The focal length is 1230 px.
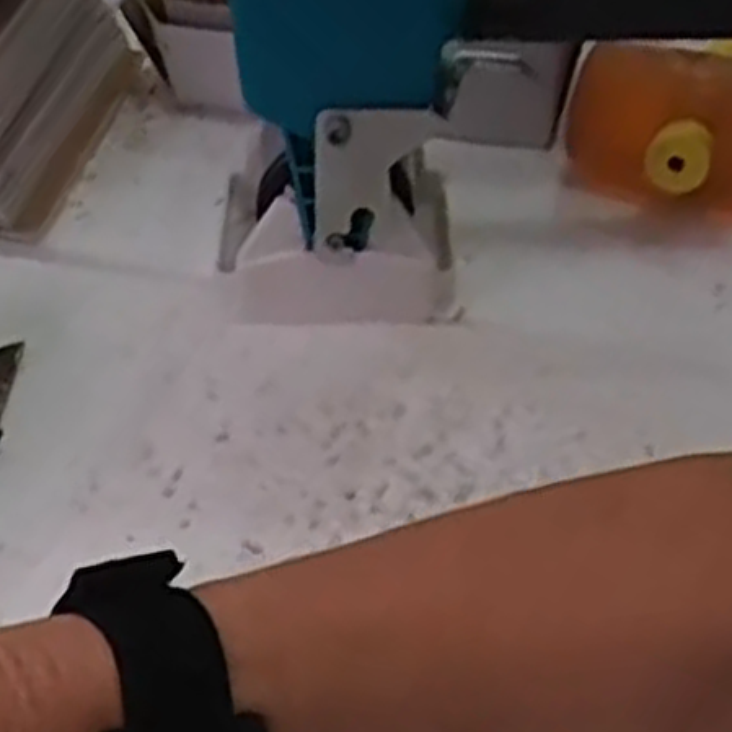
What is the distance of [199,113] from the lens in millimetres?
706

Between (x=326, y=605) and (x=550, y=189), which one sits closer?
(x=326, y=605)

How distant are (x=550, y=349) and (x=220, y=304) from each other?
0.148 m

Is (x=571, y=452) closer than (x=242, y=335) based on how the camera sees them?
Yes

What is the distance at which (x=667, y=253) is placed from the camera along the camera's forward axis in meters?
0.608

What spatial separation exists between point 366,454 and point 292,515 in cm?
4.8

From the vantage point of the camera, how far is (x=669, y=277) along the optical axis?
0.591 m

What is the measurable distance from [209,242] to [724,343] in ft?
0.797

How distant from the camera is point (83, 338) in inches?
21.21

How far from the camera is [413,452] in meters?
0.485

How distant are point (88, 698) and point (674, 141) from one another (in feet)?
1.472

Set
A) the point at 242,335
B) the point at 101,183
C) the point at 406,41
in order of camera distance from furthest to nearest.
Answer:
the point at 101,183, the point at 242,335, the point at 406,41

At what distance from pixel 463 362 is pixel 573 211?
0.146 m

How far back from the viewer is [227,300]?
0.551 metres

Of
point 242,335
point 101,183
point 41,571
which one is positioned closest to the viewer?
point 41,571

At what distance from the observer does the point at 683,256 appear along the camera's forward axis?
60.7cm

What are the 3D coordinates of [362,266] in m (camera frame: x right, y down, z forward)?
(-0.002, -0.043, 0.538)

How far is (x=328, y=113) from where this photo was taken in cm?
49.1

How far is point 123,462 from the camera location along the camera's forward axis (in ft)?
1.562

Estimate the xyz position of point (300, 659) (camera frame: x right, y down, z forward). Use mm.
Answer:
(-13, 59, 244)

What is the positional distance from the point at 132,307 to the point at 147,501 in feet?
0.419

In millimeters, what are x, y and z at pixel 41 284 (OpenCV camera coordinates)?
(-152, -38, 573)

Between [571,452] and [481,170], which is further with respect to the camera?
[481,170]
